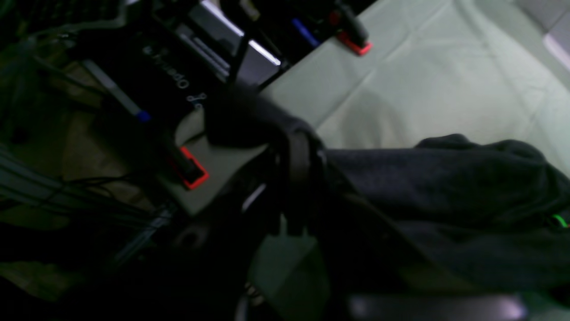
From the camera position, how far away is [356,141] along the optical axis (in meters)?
0.347

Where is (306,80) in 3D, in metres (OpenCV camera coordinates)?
(0.026, -0.130, 0.382)

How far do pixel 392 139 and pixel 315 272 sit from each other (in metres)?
0.214

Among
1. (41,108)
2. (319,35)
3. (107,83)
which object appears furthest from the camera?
(41,108)

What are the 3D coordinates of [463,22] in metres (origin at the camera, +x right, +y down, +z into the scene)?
(0.347, -0.279, 0.477)

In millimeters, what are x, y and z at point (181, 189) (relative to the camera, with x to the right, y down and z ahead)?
(-133, 32, 296)

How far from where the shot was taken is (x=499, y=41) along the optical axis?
0.466 metres

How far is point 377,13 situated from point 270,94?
286 millimetres

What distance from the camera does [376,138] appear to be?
35.1cm

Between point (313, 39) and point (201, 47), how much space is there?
25.60 inches

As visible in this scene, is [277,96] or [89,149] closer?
[277,96]

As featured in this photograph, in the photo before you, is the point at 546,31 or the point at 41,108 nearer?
the point at 546,31

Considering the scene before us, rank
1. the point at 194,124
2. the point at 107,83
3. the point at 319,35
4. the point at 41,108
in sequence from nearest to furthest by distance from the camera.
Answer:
the point at 194,124 < the point at 319,35 < the point at 107,83 < the point at 41,108

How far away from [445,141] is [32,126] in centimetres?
159.8

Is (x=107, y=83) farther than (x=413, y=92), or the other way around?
(x=107, y=83)

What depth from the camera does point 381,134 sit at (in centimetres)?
35.5

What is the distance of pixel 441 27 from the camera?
0.464m

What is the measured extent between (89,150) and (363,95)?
1230mm

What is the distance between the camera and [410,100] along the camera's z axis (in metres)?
0.385

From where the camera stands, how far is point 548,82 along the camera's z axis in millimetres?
432

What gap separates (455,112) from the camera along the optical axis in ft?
1.258

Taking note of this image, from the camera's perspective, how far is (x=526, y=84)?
423mm

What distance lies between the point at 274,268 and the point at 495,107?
1.416 ft
